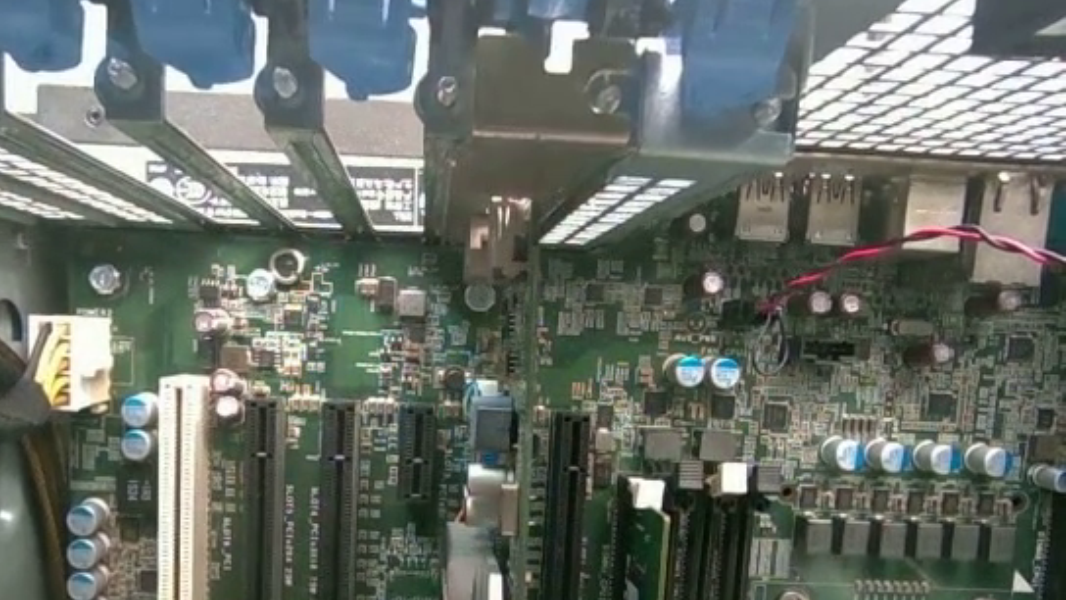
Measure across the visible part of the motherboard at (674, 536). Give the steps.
Actual span ≈ 27.0 cm
Edges: (71, 556), (1046, 524)
Apparent span = √((1046 − 71)² + (556 − 524)²) = 976 px
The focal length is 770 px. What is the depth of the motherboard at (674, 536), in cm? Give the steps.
Distance from the camera = focal length × actual span ÷ apparent span = 770 × 27.0 ÷ 976 = 21.3 cm
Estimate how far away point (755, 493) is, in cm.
19.6
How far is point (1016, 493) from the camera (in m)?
0.215
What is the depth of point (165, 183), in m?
0.151
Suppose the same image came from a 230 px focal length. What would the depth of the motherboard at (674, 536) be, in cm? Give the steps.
Distance from the camera = focal length × actual span ÷ apparent span = 230 × 27.0 ÷ 976 = 6.4 cm
